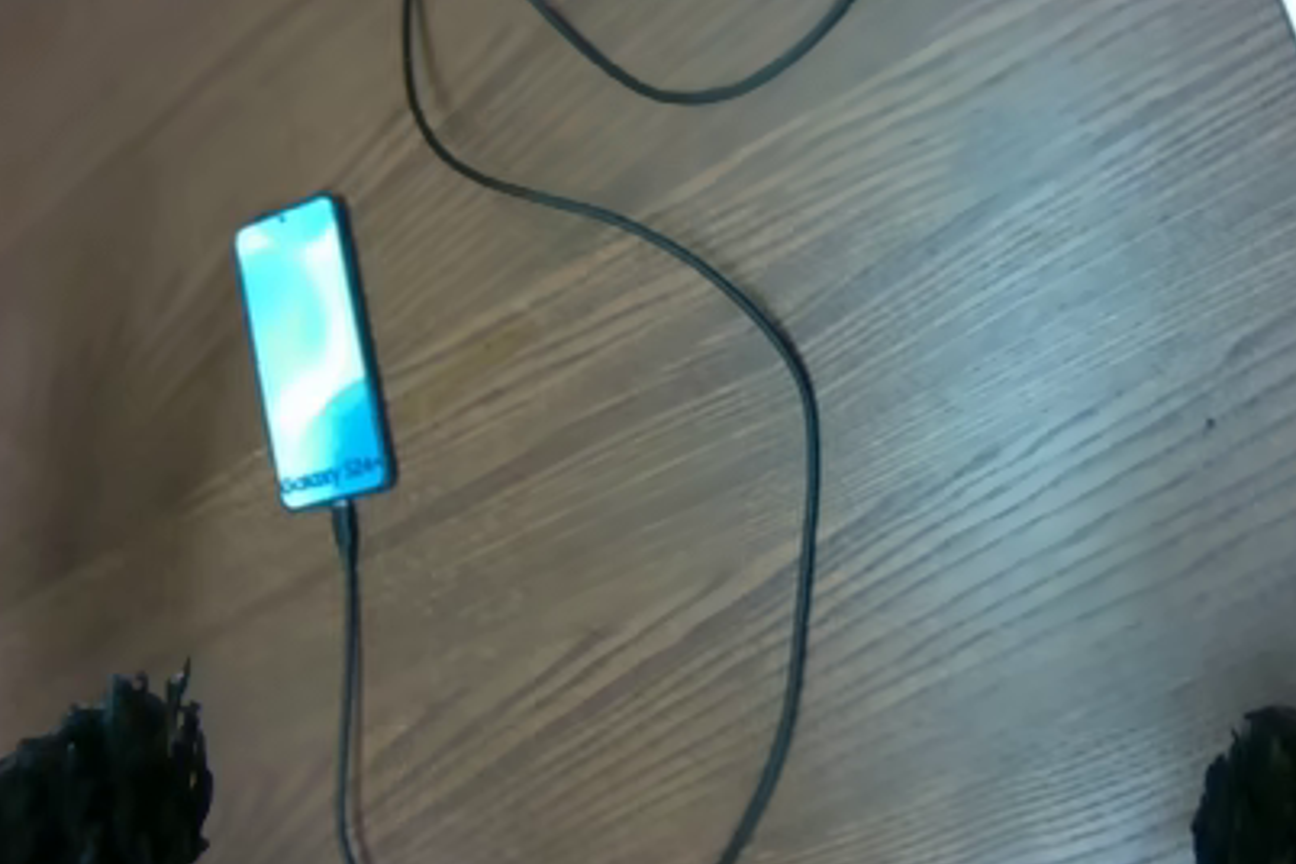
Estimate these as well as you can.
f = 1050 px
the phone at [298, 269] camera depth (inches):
22
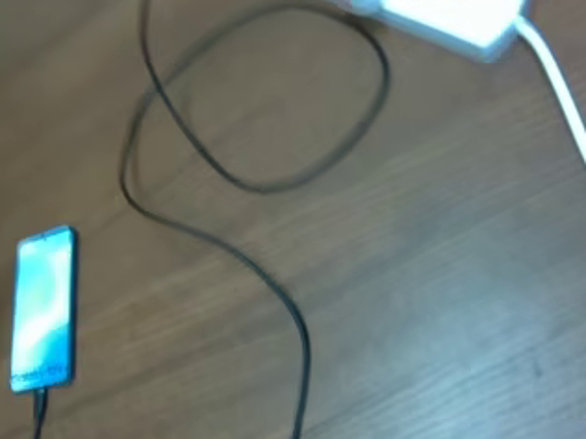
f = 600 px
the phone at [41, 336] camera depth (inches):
23
